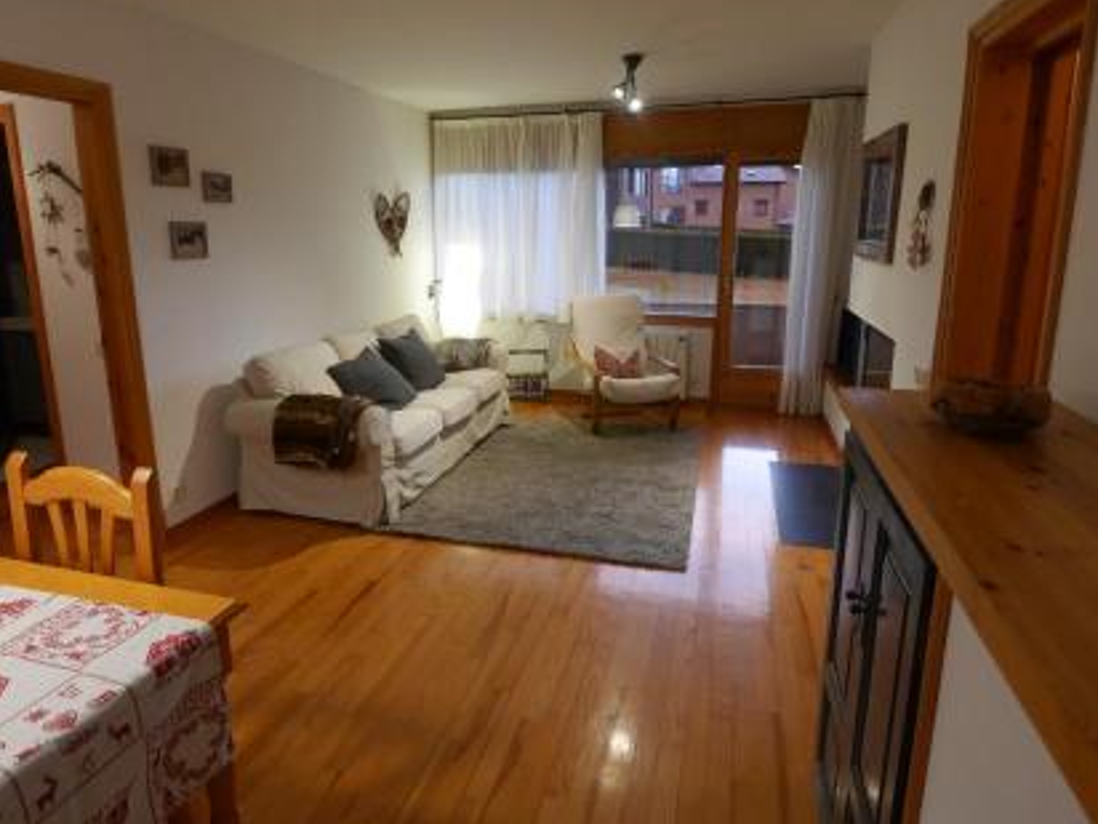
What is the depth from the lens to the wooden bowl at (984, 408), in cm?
120.1
